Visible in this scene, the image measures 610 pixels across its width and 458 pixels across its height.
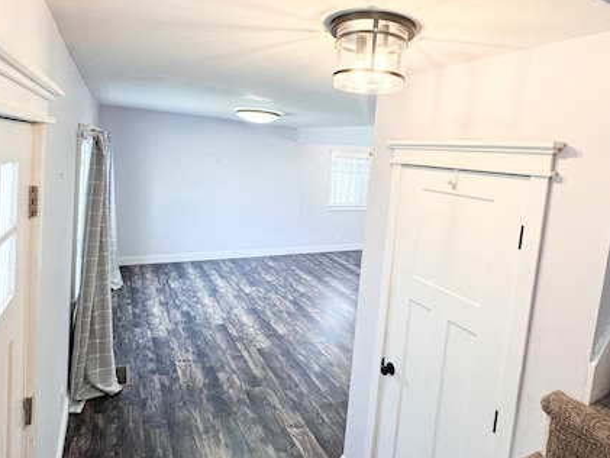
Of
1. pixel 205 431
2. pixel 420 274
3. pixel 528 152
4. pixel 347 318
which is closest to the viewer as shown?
pixel 528 152

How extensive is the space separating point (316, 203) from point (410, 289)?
561cm

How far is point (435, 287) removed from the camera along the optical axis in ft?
5.71

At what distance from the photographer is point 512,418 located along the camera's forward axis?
1409mm

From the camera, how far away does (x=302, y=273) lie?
636cm

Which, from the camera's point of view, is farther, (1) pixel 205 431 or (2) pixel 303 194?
(2) pixel 303 194

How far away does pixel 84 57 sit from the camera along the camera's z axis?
2111mm

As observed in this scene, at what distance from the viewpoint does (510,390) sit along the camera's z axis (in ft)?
4.60

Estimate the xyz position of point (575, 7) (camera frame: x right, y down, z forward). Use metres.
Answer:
(0.71, -0.58, 0.91)

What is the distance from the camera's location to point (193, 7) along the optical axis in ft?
3.99

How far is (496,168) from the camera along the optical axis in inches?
55.1

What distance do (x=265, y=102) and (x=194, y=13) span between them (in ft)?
6.99

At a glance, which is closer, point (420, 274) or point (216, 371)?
point (420, 274)

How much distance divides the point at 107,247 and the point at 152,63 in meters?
1.61

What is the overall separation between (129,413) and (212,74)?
245 cm

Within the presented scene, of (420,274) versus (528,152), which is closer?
(528,152)

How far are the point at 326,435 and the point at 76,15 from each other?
2828 millimetres

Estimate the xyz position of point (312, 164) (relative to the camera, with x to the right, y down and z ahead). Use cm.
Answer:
(16, -125, 718)

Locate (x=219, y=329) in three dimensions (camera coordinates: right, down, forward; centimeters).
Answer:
(-90, 105, 434)

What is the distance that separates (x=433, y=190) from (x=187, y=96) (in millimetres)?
2657

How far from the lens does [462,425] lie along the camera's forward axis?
64.7 inches

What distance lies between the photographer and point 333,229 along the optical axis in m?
7.76

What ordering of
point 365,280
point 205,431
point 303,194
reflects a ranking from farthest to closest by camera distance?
point 303,194 > point 205,431 > point 365,280
